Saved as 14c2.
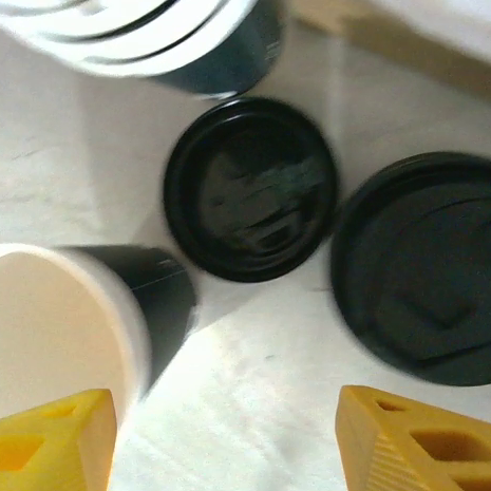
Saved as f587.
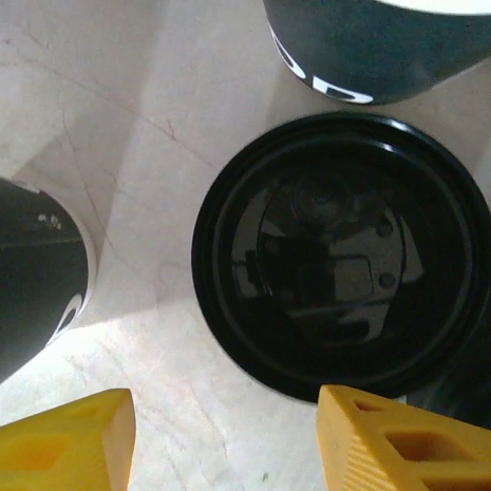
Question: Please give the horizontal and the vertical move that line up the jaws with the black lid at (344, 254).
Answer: Move 4.3 centimetres to the right and 0.9 centimetres up to align with the black lid at (344, 254).

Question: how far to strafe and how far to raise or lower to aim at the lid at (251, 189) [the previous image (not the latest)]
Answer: Move 1.6 centimetres to the right and 0.6 centimetres up to align with the lid at (251, 189).

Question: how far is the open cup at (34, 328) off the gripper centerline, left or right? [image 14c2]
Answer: Estimate: 6.8 centimetres to the left.

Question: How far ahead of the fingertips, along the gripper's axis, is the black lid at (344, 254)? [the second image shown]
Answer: Estimated 6.3 centimetres.

